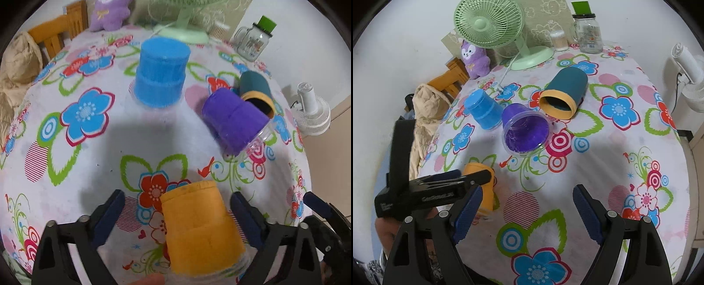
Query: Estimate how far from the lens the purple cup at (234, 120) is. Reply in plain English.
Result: Somewhere near 13.1 cm.
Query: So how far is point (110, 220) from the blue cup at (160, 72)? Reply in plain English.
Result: About 14.0 cm, straight-line.
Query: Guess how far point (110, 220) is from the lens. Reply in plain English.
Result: Estimated at 8.2 cm.
